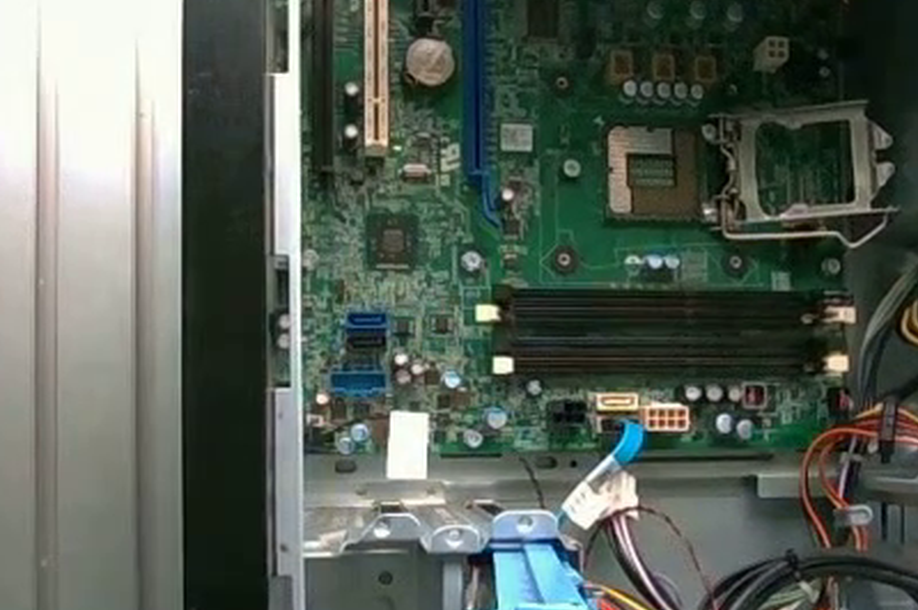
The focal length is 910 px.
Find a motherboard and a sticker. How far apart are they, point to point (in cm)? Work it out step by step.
Motherboard: at (586, 141), depth ≈ 38.0 cm
Sticker: at (407, 450), depth ≈ 31.0 cm
Gap across the image ≈ 14.4 cm
Depth gap = 38.0 - 31.0 = 7.0 cm
Total distance = √(gap across the image² + depth gap²) = √(14.4² + 7.0²) = 16.0 cm
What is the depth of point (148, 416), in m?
0.376
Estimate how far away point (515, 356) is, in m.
0.369
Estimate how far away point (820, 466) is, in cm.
37.8
